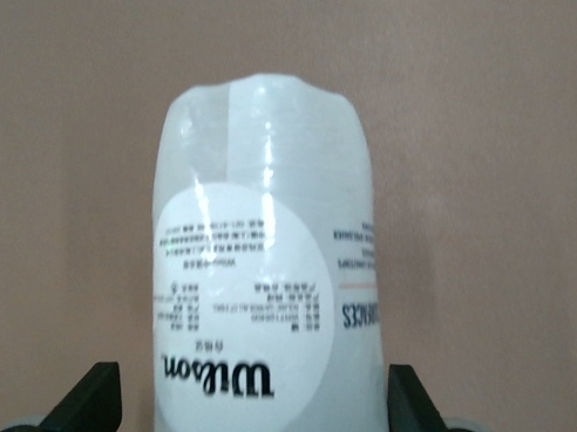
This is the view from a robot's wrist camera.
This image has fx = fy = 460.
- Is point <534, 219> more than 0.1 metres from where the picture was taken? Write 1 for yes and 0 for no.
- 1
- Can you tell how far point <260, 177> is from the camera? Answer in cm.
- 12.5 centimetres or so.
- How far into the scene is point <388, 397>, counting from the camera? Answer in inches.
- About 5.8 inches.
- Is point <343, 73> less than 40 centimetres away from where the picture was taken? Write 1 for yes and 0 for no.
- 1
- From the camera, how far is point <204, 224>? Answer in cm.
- About 12.5 centimetres from the camera.
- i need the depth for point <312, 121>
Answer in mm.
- It's about 131 millimetres away.
